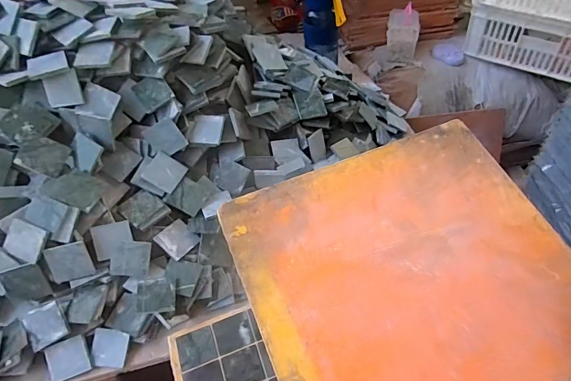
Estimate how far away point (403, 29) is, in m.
1.03
